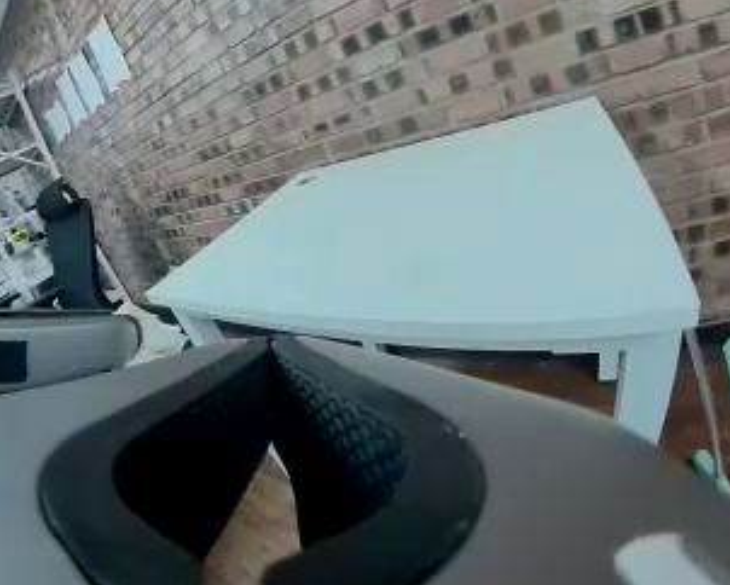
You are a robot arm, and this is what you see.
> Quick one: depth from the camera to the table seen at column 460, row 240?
approximately 18.1 in
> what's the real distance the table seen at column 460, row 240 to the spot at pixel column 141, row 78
approximately 53.5 in
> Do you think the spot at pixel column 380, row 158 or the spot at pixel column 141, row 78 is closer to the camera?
the spot at pixel column 380, row 158
